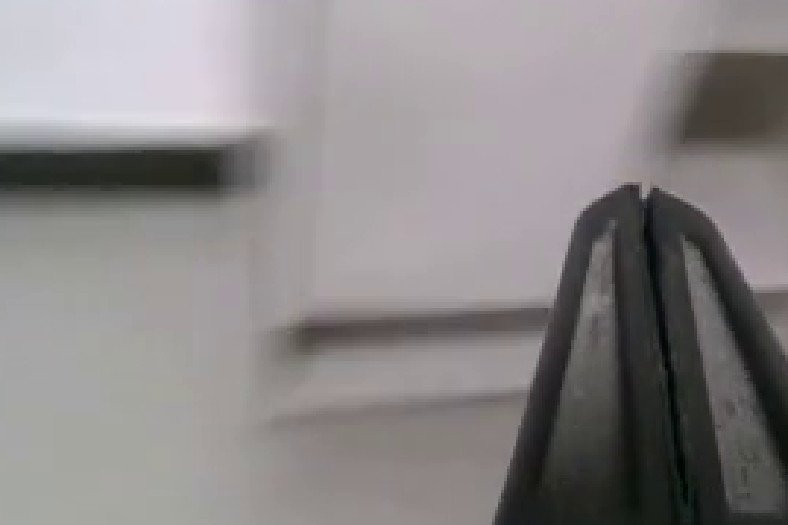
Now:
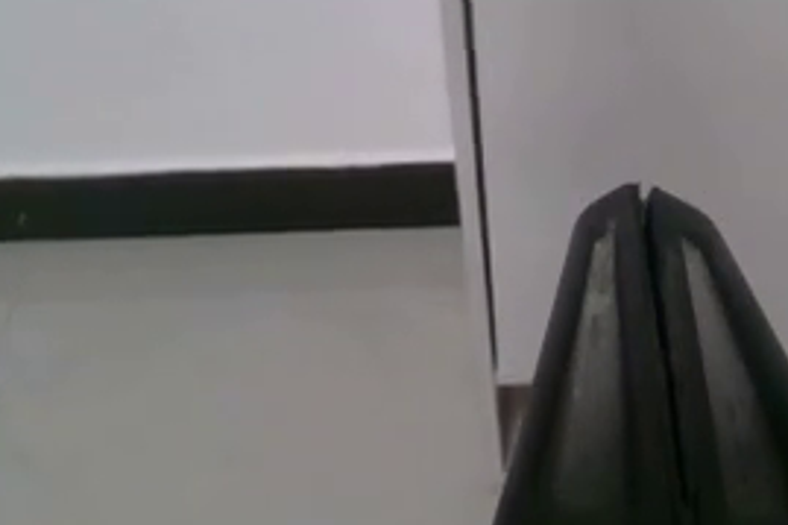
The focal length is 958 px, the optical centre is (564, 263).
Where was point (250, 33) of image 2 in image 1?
[42, 18]
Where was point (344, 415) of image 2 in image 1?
[148, 357]
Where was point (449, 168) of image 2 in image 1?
[228, 137]
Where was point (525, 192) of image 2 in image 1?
[334, 157]
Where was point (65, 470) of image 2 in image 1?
out of view
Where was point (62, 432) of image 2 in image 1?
out of view
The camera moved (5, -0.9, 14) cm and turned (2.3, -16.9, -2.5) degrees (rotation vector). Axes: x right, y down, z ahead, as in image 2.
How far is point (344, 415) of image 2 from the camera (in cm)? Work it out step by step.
Same point in image 1: (148, 357)
Lens distortion: small
With the camera's turn undone = (148, 357) rotated by (-2.3, 16.9, 2.5) degrees = (448, 376)
Parallax in x = 448 - 344 = 104 px
Pixels from centre = 448 - 564 = -116 px
Depth = (focal length * move right - pixels from centre * move ahead) / parallax = (958 * 5 - (-116) * 14) / 104 = (4790 - (-1624)) / 104 = 6414 / 104 = 61.7 cm
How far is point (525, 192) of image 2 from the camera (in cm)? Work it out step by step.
Same point in image 1: (334, 157)
Lens distortion: small
With the camera's turn undone = (334, 157) rotated by (-2.3, 16.9, 2.5) degrees = (625, 195)
Parallax in x = 625 - 525 = 100 px
Pixels from centre = 625 - 564 = 61 px
Depth = (focal length * move right - pixels from centre * move ahead) / parallax = (958 * 5 - 61 * 14) / 100 = (4790 - 854) / 100 = 3936 / 100 = 39.4 cm
